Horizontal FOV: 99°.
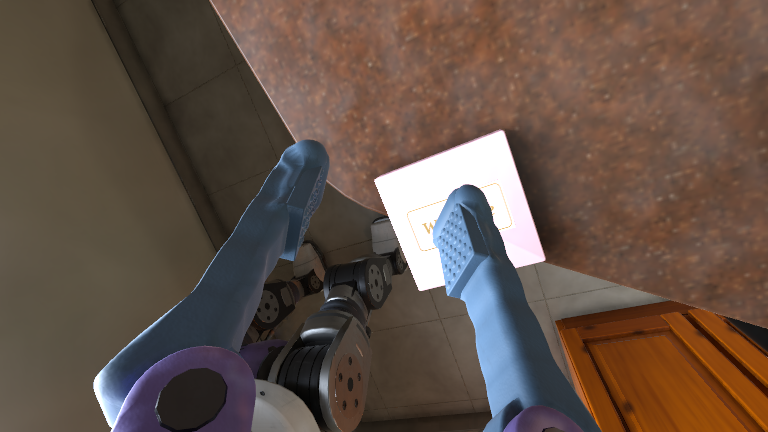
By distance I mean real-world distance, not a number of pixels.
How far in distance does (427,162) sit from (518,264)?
0.109 m

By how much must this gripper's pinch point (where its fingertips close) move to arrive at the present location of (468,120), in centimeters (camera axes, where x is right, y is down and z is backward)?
(6.7, -6.7, -12.6)

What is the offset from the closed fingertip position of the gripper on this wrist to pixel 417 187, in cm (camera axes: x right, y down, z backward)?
(2.7, -1.5, -13.1)

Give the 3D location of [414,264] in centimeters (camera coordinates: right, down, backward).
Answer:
(2.6, 4.2, -28.7)

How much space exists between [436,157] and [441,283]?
10.8 centimetres

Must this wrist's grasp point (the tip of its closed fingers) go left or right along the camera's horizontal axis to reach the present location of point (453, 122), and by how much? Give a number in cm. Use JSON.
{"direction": "right", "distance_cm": 5.5}

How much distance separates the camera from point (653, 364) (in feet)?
2.600

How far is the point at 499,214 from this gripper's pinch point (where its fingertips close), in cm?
15.0

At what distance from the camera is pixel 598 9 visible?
22.2 cm

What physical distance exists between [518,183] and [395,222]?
0.101 meters

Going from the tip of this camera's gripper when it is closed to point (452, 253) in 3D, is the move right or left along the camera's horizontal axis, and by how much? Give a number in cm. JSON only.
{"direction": "right", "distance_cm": 2.4}

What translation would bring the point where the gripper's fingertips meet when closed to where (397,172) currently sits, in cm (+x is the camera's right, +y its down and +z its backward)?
(1.1, -2.7, -13.2)

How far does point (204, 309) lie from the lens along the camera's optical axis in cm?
6.4

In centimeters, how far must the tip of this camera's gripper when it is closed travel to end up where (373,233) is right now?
98.5

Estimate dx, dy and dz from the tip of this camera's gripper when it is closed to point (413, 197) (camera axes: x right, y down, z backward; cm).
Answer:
(2.4, -0.7, -13.5)

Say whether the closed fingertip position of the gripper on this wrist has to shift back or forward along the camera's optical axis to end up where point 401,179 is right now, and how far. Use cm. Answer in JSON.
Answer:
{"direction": "forward", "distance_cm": 13.3}

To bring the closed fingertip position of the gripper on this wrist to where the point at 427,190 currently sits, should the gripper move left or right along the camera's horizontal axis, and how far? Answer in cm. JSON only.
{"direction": "right", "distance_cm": 3.5}

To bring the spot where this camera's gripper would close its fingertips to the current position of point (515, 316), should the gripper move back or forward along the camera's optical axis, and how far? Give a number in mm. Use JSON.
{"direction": "back", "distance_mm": 47}

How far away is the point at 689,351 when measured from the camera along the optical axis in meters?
0.802

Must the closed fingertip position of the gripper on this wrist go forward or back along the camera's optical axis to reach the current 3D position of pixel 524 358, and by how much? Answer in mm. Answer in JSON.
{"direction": "back", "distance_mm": 57}
